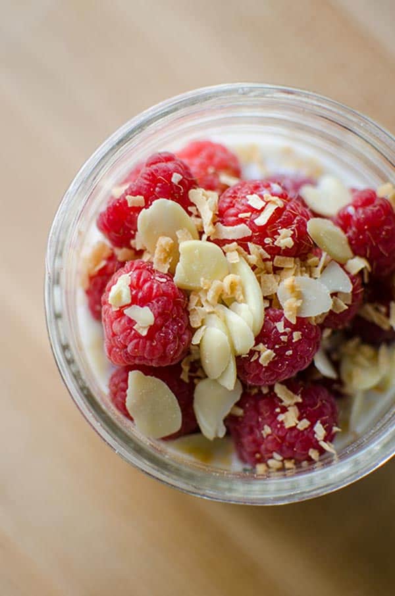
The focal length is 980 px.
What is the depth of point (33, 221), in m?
0.226
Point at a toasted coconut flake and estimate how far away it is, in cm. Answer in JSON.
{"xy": [205, 207], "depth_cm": 19.2}
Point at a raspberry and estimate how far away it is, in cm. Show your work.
Pixel: (275, 432)
Endpoints: (233, 439), (336, 408)
Span in the image = √((336 − 233)² + (439 − 408)²) = 108 px
Physical span ≈ 2.2 cm
Depth = focal length × physical span / span in the image = 980 × 2.2 / 108 = 20.0 cm
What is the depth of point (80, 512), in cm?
22.3
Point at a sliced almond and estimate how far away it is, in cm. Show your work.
Pixel: (251, 293)
Endpoints: (240, 257), (260, 330)
Span in the image = √((260 − 240)² + (330 − 257)²) = 76 px
Physical span ≈ 1.5 cm
Depth = focal length × physical span / span in the image = 980 × 1.5 / 76 = 19.3 cm
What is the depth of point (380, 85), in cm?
22.7
